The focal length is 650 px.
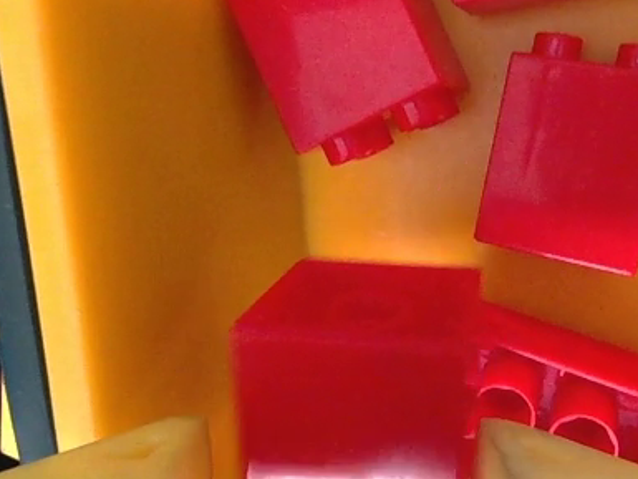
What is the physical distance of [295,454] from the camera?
0.09 meters

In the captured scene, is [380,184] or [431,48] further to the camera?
[380,184]

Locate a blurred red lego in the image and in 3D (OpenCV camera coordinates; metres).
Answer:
[352,431], at (0.005, 0.026, 0.089)

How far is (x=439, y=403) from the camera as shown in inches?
3.36

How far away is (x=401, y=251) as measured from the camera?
154 mm

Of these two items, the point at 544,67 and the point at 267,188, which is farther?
the point at 267,188

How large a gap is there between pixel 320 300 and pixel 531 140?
2.18 inches

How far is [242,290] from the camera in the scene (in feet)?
0.45

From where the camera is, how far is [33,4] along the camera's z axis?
90 millimetres

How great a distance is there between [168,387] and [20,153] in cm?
4.6

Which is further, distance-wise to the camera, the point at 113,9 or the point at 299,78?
the point at 299,78

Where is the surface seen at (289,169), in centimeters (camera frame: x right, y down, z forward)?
(-0.7, -1.7, 15.5)

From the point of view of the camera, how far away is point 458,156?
14.4cm

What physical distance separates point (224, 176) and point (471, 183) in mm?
55

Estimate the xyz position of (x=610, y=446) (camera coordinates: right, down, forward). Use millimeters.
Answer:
(56, 39, 124)

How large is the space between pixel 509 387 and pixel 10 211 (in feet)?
0.31

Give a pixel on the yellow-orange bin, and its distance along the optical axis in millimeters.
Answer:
(118, 151), 103 millimeters

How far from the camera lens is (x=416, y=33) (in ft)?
0.37

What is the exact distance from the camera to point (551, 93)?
12.0cm
